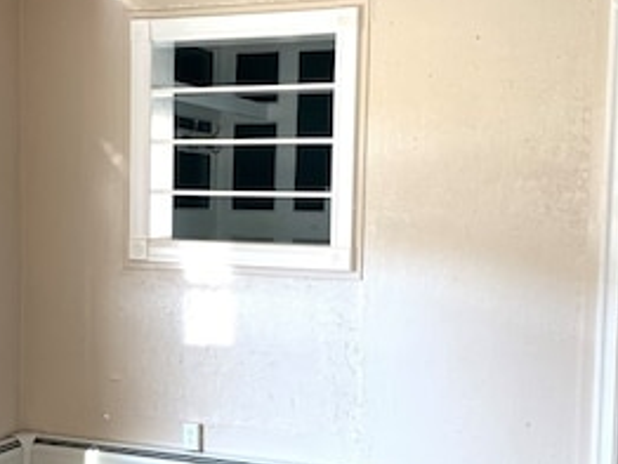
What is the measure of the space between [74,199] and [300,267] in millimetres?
1164

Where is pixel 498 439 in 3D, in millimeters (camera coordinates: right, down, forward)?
(755, 835, 4263)

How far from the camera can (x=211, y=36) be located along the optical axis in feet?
15.1

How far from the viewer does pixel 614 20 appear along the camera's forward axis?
4073 millimetres

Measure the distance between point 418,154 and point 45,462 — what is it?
225cm

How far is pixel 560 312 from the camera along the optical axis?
4.16 meters

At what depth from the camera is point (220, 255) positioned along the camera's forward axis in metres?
4.61

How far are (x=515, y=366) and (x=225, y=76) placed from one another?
5.76 feet

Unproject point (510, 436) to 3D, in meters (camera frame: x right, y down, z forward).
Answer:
(0.80, 0.82, 4.24)

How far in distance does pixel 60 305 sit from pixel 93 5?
1411 millimetres

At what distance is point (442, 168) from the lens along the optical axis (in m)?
4.30

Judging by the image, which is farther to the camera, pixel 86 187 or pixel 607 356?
pixel 86 187

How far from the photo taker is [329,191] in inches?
176

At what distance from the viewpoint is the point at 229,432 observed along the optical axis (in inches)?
183

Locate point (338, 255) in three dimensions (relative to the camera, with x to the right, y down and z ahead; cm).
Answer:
(12, 10, 443)

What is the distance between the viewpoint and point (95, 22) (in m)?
4.77

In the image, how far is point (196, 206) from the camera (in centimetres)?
472

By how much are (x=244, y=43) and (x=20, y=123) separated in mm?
1158

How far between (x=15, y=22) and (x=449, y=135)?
210cm
